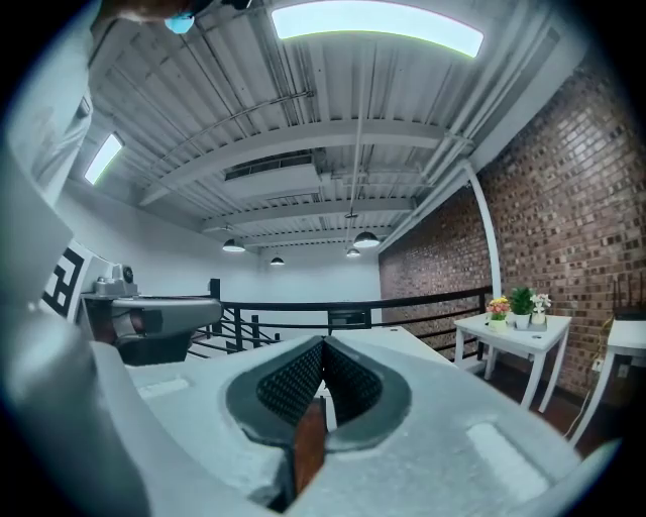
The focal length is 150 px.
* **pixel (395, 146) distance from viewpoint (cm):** 179.7
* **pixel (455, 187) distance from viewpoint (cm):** 176.5
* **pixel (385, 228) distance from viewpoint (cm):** 500.5
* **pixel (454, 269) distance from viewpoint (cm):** 200.5
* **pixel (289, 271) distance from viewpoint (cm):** 557.0
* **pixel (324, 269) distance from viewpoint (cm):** 551.7
